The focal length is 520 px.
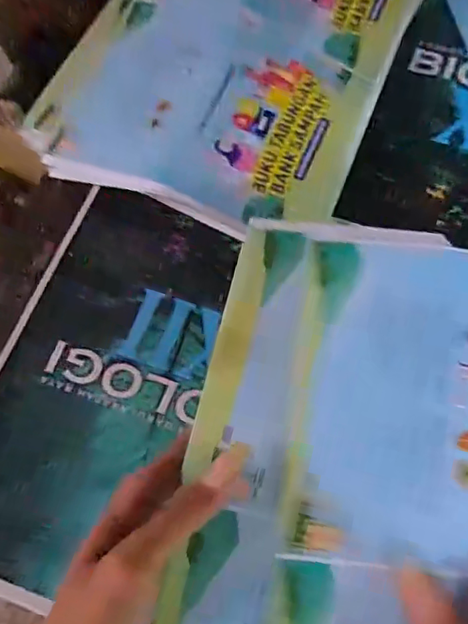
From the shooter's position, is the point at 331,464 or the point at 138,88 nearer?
the point at 331,464

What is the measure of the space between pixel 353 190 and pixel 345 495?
0.250 m

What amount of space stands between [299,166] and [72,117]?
17.5 centimetres

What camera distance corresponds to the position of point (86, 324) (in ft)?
1.283

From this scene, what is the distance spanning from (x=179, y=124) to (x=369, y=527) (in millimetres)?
311

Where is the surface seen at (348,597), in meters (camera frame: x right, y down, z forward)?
(0.048, 0.122, 0.204)

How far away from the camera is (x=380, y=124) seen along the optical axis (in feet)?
1.406

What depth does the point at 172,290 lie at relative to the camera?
0.393 m

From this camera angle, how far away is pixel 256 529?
223mm

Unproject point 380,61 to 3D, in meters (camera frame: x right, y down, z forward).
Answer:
(0.116, -0.191, 0.431)

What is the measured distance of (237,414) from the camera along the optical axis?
0.814ft

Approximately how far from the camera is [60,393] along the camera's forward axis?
1.234ft

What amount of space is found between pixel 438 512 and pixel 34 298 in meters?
0.316

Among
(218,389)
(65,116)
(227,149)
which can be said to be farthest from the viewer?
(65,116)

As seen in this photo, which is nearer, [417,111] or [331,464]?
[331,464]

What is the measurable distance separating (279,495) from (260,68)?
320mm

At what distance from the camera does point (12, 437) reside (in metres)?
0.370

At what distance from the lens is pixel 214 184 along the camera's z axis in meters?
0.388

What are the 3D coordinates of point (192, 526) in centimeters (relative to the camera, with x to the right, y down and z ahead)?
(-1.9, 9.5, 22.3)

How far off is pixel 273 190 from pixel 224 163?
0.127 ft

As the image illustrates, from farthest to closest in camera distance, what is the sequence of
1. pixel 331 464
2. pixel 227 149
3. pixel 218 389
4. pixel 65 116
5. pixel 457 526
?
pixel 65 116, pixel 227 149, pixel 218 389, pixel 331 464, pixel 457 526

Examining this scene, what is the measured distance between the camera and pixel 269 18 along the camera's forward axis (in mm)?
432

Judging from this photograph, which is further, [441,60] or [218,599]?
[441,60]
